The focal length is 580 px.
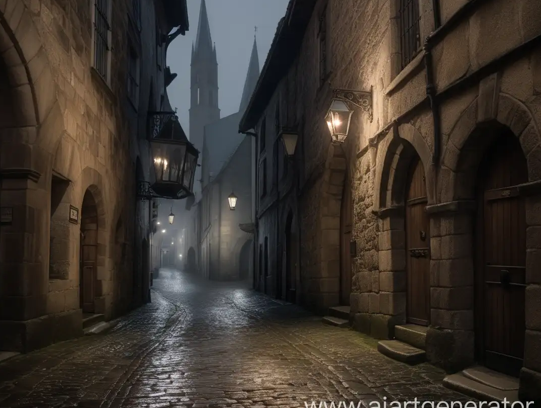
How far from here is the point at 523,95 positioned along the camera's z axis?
464 centimetres

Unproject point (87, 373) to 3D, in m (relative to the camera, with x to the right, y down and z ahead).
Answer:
(-1.78, 1.65, 5.72)

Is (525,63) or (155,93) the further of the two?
(155,93)

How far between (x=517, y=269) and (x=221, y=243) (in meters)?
26.6

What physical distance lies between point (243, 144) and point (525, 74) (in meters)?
27.7

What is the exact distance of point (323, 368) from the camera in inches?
236

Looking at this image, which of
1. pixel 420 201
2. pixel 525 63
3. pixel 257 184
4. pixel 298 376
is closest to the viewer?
pixel 525 63

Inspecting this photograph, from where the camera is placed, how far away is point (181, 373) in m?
5.78

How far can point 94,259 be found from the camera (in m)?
10.2

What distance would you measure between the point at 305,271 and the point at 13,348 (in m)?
7.80

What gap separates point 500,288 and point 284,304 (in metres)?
9.62

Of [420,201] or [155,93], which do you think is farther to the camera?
[155,93]

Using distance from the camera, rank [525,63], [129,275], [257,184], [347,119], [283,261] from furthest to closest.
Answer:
1. [257,184]
2. [283,261]
3. [129,275]
4. [347,119]
5. [525,63]

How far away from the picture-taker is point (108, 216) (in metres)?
10.7

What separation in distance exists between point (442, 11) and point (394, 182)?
242 cm

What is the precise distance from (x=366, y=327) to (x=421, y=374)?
2.94 meters

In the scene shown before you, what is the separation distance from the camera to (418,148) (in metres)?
6.72

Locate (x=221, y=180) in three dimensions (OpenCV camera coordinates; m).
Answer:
(-2.70, -1.29, 31.98)

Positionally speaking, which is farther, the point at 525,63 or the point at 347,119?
the point at 347,119

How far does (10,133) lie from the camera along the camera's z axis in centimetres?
678

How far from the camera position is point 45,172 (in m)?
7.24

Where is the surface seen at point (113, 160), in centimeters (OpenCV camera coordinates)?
(-301, -84, 1119)

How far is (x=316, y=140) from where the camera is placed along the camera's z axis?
12501 mm
